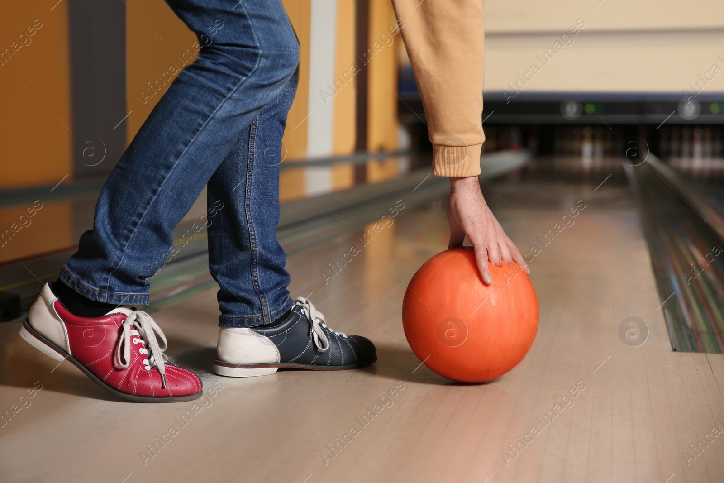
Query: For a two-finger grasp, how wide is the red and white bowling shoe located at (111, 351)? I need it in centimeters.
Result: Approximately 12.5 cm.
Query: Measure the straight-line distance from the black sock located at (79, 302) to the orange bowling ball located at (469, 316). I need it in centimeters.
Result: Around 61.1 cm, point to point.
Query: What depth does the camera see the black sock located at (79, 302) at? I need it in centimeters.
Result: Approximately 157.1 cm.
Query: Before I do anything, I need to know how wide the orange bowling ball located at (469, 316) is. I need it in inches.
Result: Best guess: 8.7 in.
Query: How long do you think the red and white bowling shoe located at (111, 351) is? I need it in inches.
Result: Roughly 11.5 in.
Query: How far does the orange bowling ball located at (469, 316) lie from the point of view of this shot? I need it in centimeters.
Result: Around 163.6 cm.
